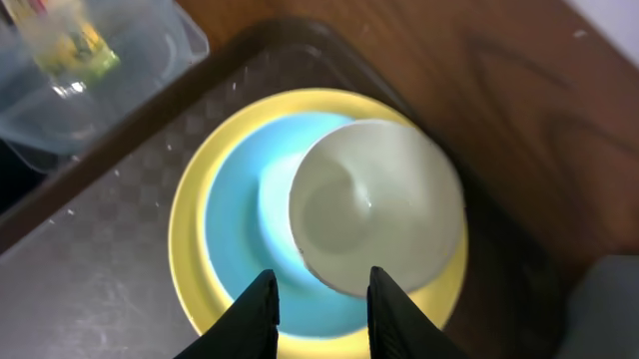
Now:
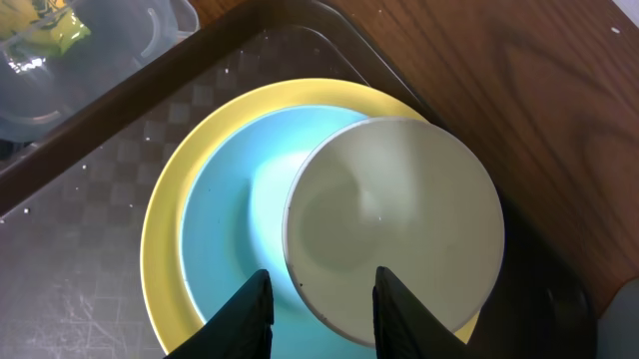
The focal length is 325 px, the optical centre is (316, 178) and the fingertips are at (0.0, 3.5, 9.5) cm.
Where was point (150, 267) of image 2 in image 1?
[177, 254]
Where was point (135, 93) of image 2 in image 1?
[157, 108]
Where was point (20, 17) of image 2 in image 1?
[64, 52]
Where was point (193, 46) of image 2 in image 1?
[205, 68]
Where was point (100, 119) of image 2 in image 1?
[129, 131]
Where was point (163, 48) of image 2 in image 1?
[179, 68]
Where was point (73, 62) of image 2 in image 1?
[105, 85]
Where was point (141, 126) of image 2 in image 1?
[163, 136]
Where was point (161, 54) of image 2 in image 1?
[177, 74]
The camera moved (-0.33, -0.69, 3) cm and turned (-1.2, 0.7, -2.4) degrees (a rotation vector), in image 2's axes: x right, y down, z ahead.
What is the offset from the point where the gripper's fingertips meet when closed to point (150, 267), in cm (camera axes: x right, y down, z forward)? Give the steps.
Match in image 1: (177, 254)
Lens distortion: small
Corrected for the turn = (177, 254) rotated by (1.2, -0.7, 2.4) degrees = (170, 241)
Parallax in y = 241 - 267 = -26 px
Pixels from centre = 241 - 178 = 63 px
Depth = (focal length · move down - pixels from centre · move ahead) / parallax = (325 · (-0.69) - 63 · 3) / (-26) = (-224.25 - 189) / (-26) = -413.25 / (-26) = 15.9 cm
Right of the camera = (x - centre x) · depth / focal length = (150 - 316) · 15.9 / 325 = -8.1 cm
Down from the camera = (y - centre y) · depth / focal length = (267 - 178) · 15.9 / 325 = 4.4 cm
From the fingertips = (right, down, depth) - fingertips = (-8.1, 4.4, 15.9) - (0.0, 3.5, 9.5) = (-8.1, 0.9, 6.4) cm
Would closing now pinch that exact spot? no
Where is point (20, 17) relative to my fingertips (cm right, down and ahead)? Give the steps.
Match in image 1: (64, 52)
Lens distortion: small
Corrected for the turn = (64, 52) rotated by (1.2, -0.7, 2.4) degrees = (61, 32)
Parallax in x = 61 - 20 = 41 px
Pixels from centre = 61 - 316 = -255 px
Depth = (focal length · move right - pixels from centre · move ahead) / parallax = (325 · (-0.33) - (-255) · 3) / 41 = (-107.25 - (-765)) / 41 = 657.75 / 41 = 16.0 cm
Right of the camera = (x - centre x) · depth / focal length = (20 - 316) · 16.0 / 325 = -14.6 cm
Down from the camera = (y - centre y) · depth / focal length = (17 - 178) · 16.0 / 325 = -7.9 cm
From the fingertips = (right, down, depth) - fingertips = (-14.6, -7.9, 16.0) - (0.0, 3.5, 9.5) = (-14.6, -11.4, 6.5) cm
Would closing now pinch that exact spot? no
